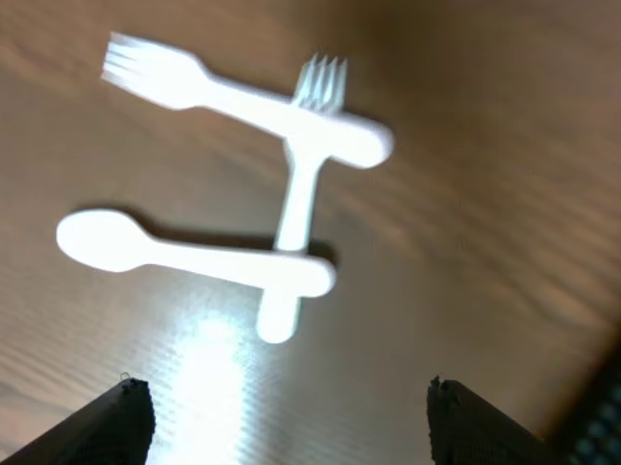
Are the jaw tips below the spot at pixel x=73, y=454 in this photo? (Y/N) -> N.
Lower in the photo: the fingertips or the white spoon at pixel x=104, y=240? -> In the photo, the fingertips appear lower than the white spoon at pixel x=104, y=240.
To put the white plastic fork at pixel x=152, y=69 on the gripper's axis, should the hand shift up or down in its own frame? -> Move up.
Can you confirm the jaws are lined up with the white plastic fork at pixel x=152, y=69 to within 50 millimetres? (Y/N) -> N.
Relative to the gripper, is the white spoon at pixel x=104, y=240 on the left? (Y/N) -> Y.
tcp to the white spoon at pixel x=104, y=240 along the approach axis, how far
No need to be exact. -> Around 16 centimetres to go.
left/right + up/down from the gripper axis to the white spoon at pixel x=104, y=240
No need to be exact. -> Shift 10 centimetres to the left and 4 centimetres down.
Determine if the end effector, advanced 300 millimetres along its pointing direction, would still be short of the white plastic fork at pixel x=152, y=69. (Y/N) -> N.
